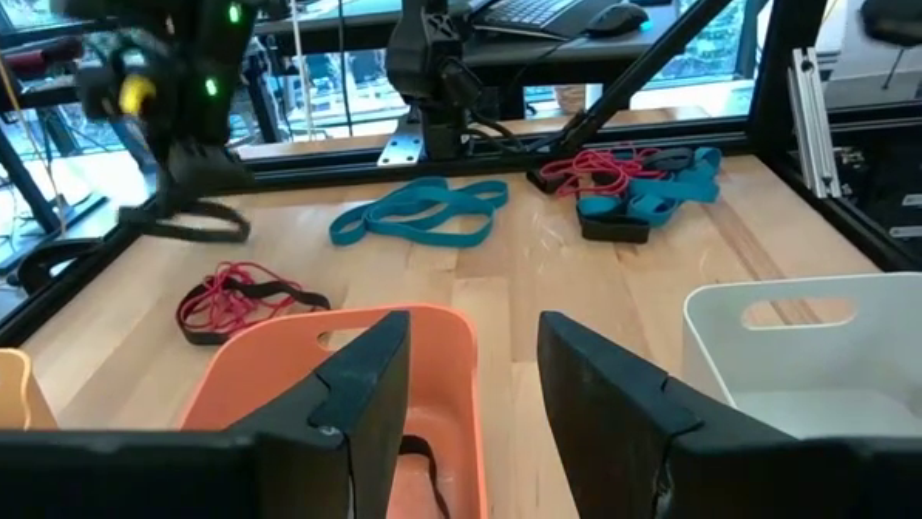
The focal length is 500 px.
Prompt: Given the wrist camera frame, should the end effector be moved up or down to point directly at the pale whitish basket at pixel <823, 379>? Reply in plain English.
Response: Should be down.

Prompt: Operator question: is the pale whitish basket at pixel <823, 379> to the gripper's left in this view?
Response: No

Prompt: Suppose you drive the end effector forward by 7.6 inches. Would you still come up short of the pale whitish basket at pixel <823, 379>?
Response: No

